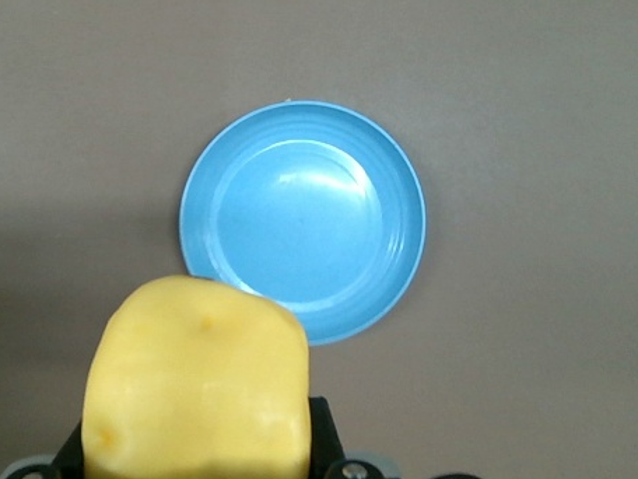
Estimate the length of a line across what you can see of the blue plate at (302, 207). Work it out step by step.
Real span ≈ 19.5 cm
Opposite edges: (203, 152), (413, 273)
Span in the image = √((413 − 203)² + (273 − 152)²) = 242 px
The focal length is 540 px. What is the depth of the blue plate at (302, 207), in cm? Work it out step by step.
Distance from the camera = focal length × real span ÷ span in the image = 540 × 19.5 ÷ 242 = 43.5 cm
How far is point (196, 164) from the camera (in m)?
0.434
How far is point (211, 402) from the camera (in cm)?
12.3
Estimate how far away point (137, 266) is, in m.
0.467
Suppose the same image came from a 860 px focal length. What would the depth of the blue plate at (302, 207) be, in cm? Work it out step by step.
Distance from the camera = focal length × real span ÷ span in the image = 860 × 19.5 ÷ 242 = 69.3 cm
